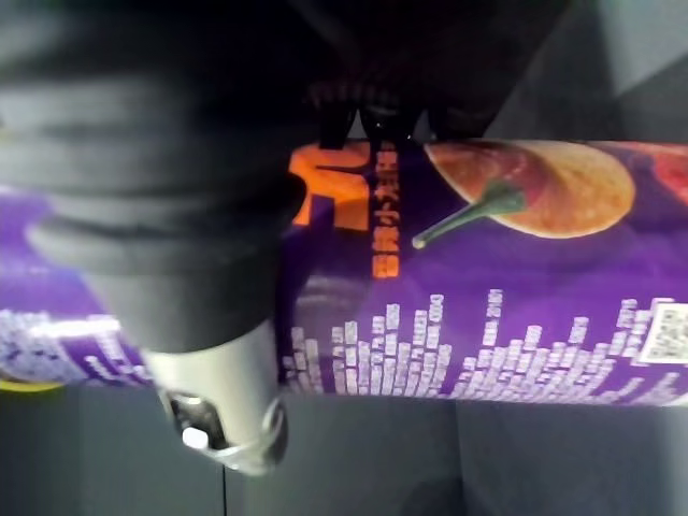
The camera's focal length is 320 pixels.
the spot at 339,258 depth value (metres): 0.070
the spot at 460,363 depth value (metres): 0.074
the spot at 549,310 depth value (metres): 0.069
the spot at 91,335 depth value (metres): 0.075
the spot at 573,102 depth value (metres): 0.158
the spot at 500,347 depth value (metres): 0.072
